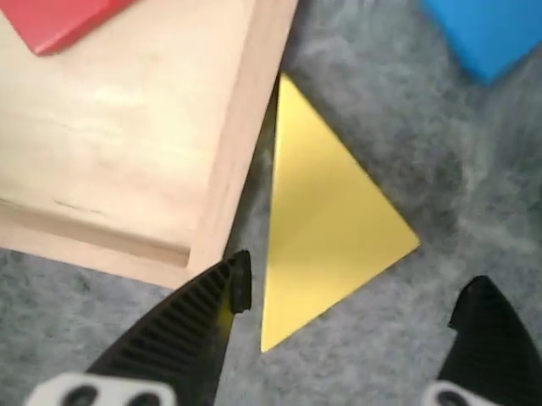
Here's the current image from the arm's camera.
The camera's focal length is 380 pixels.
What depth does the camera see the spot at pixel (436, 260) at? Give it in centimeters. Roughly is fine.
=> 14 centimeters
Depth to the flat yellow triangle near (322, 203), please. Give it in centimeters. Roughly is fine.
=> 12 centimeters
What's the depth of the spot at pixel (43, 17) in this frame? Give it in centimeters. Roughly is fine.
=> 10 centimeters
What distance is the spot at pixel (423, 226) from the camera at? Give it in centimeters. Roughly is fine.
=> 13 centimeters
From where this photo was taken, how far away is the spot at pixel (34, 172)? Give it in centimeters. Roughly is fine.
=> 12 centimeters
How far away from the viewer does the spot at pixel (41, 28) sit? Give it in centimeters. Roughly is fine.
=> 10 centimeters
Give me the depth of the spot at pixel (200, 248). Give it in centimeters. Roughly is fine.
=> 13 centimeters
